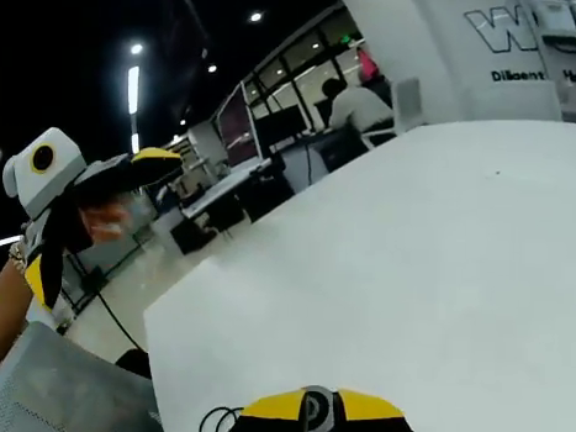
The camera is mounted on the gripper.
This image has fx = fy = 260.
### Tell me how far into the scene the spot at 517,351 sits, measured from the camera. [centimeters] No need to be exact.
11 centimeters

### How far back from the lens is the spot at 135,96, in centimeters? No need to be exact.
264 centimeters

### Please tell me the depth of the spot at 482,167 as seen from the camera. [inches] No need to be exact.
15 inches

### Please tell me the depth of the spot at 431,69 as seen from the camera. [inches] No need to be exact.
65 inches

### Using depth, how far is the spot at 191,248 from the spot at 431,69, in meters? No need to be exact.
3.49 meters

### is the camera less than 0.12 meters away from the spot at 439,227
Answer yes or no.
no

